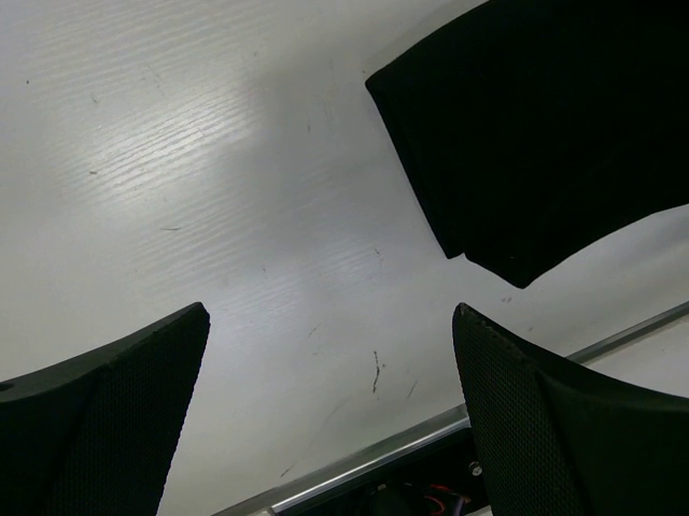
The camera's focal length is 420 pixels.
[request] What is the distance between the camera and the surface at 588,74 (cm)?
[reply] 29.3 cm
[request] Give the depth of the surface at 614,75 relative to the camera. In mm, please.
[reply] 297 mm
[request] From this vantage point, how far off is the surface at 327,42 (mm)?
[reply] 265 mm
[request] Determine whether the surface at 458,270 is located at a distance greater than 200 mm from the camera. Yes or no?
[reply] Yes
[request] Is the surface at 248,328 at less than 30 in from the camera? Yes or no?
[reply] Yes
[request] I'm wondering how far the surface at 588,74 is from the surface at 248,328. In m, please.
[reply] 0.305 m
